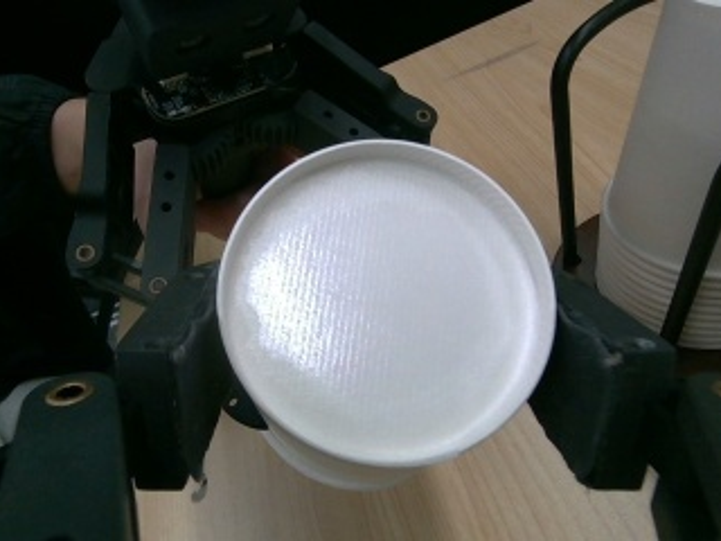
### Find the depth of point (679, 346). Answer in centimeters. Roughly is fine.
21

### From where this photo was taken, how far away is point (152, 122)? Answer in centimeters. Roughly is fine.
15

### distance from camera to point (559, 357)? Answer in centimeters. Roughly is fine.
8

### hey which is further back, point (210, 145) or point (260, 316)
point (210, 145)

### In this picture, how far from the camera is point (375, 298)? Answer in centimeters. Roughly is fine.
8

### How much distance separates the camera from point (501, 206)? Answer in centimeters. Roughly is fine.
8

